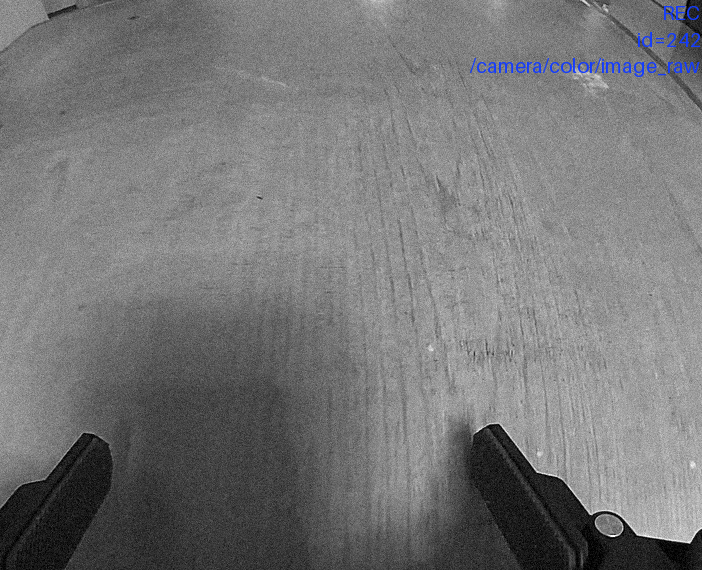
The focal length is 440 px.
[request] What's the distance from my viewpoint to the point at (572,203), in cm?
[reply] 17.0 centimetres.
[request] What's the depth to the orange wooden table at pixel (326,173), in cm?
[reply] 17.5 centimetres.
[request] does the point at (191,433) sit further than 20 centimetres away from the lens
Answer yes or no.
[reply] No.
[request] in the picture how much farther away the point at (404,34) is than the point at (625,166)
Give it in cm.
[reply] 7.3 centimetres.
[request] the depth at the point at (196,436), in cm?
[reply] 11.2 centimetres.
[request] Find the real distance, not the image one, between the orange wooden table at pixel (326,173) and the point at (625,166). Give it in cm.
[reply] 15.5 centimetres.
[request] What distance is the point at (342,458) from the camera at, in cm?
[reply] 11.0 centimetres.
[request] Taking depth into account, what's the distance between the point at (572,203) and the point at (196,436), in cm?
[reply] 16.9 centimetres.
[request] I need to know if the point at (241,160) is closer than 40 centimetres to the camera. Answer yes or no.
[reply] Yes.
